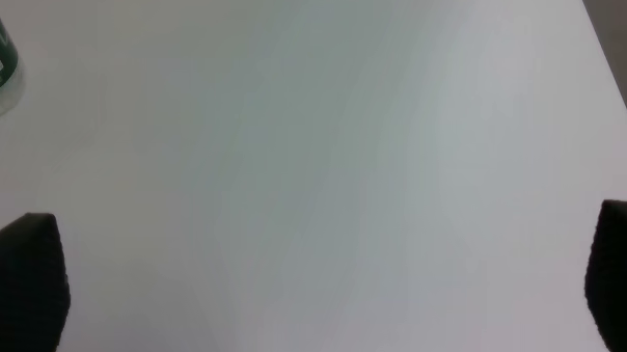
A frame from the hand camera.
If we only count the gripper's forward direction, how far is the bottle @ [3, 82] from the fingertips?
Still 27.7 centimetres.

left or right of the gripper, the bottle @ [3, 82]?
I'd say left.

